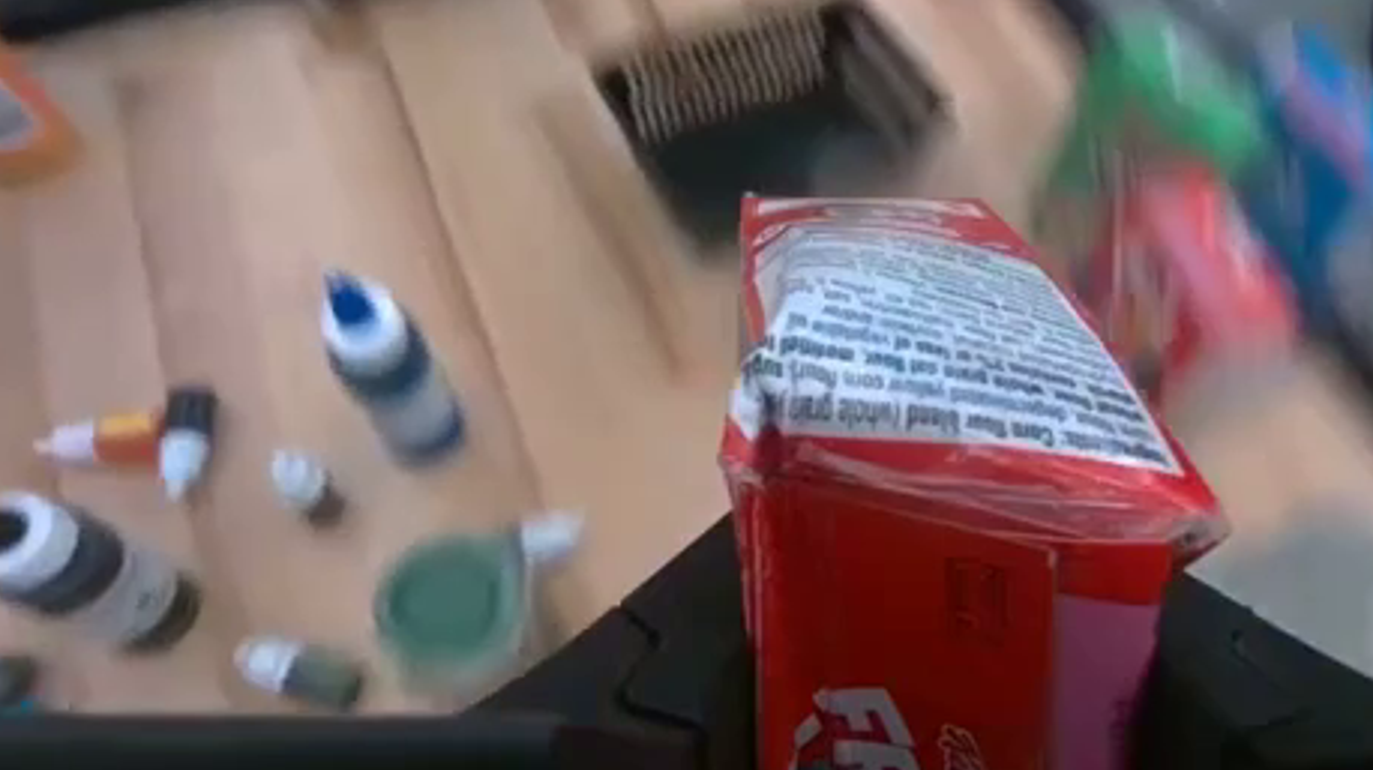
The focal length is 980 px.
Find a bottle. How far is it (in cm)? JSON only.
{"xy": [373, 340], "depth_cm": 35.4}
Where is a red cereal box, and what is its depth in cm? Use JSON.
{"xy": [972, 492], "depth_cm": 6.7}
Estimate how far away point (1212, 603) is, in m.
0.08
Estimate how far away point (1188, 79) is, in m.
0.41
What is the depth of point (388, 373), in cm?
36.4
